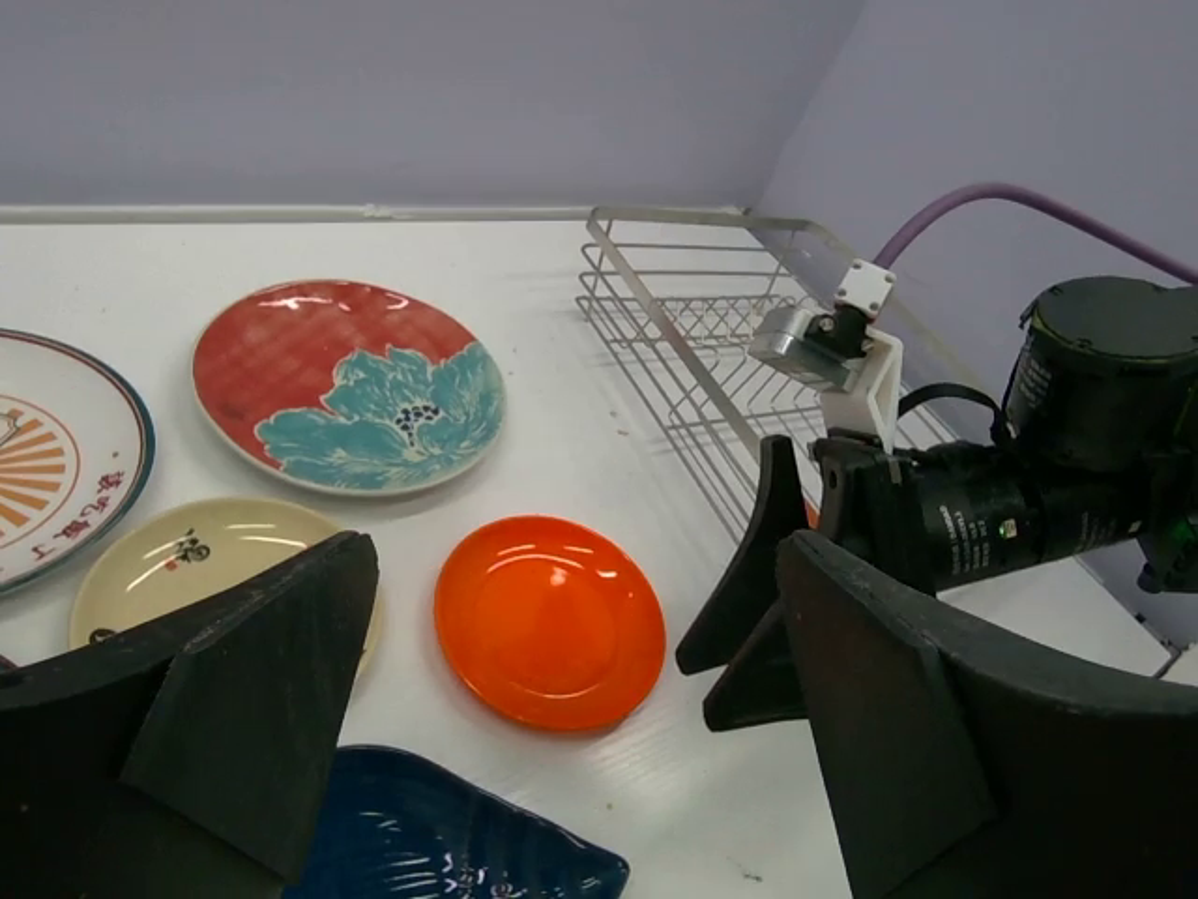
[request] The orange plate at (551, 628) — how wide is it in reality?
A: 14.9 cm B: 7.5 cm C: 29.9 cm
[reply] A
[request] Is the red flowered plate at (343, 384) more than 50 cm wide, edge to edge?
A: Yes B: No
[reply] B
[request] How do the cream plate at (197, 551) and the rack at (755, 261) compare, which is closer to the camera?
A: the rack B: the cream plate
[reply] B
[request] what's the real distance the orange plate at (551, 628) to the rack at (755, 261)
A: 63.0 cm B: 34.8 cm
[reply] A
